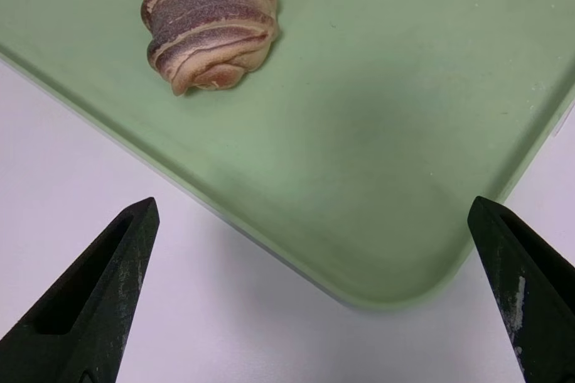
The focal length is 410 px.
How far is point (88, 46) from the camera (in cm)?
25.0
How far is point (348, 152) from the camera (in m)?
0.20
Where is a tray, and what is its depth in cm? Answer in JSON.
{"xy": [374, 124], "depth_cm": 19.6}
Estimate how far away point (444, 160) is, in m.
0.18
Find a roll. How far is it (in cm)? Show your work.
Position in the image: (211, 36)
Edge pixels: (148, 47), (271, 47)
Apparent size = 271 - 148 = 123 px
Actual size ≈ 6.0 cm
Distance = focal length × actual size / apparent size = 410 × 6.0 / 123 = 20.0 cm
